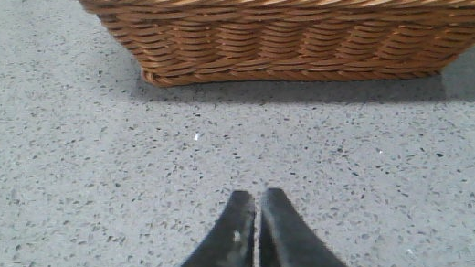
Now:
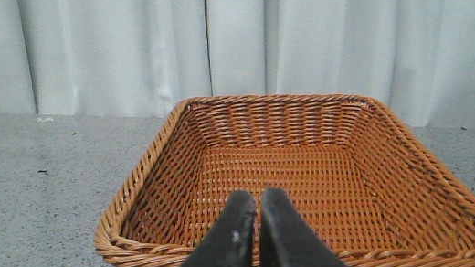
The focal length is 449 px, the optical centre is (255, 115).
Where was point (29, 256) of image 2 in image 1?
out of view
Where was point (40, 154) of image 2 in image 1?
out of view
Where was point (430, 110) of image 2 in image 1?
out of view
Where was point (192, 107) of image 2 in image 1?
out of view
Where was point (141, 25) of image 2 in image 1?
out of view
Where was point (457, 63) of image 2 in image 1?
out of view
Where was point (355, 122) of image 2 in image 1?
out of view
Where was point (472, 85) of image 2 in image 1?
out of view
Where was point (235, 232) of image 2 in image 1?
on the gripper
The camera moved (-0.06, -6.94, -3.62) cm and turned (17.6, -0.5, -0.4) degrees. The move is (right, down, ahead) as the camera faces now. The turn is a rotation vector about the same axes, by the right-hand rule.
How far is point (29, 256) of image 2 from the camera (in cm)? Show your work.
Same point in image 1: out of view, so can't triangulate
Estimated depth ≈ 35.4 cm
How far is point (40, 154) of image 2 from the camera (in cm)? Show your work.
Same point in image 1: out of view, so can't triangulate
Estimated depth ≈ 55.8 cm
